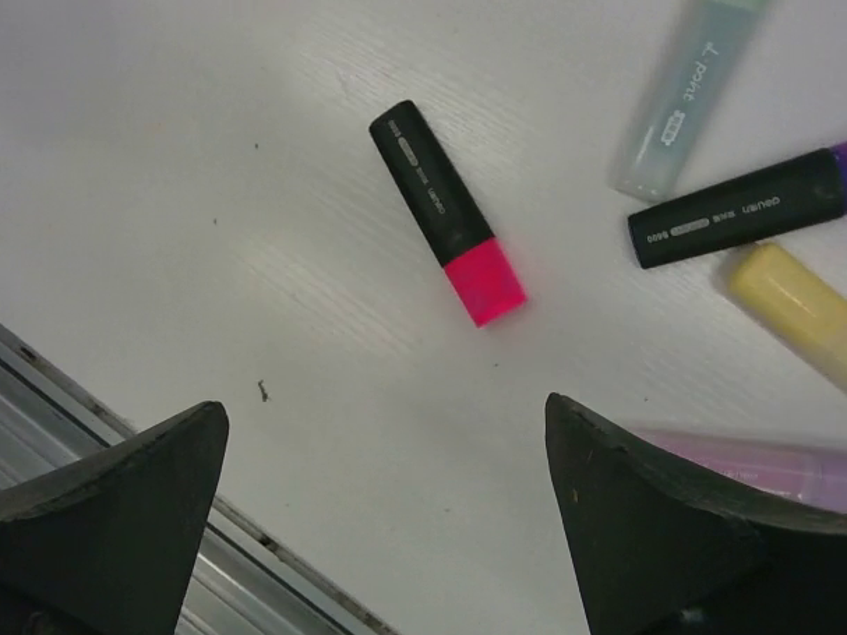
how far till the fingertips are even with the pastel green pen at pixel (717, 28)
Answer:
Approximately 15.3 cm.
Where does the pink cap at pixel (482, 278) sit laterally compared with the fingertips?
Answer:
Roughly 4.0 cm right for the pink cap at pixel (482, 278).
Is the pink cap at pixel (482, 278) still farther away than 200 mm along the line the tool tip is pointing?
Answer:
No.
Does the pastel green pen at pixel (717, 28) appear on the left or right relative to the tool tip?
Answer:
It's right for the pastel green pen at pixel (717, 28).
